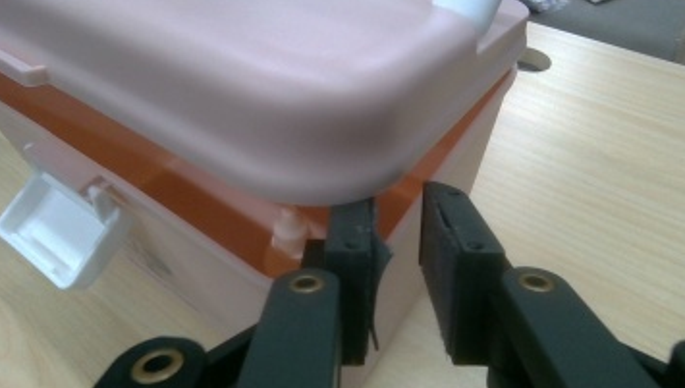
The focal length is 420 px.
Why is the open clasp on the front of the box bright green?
The open clasp isn't green; it is white.
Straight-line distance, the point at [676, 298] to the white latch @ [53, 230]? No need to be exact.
roughly 32cm
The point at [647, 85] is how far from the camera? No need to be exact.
roughly 39cm
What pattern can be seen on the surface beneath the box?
It has a pale wood-grain pattern.
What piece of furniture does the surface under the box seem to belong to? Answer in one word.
Table
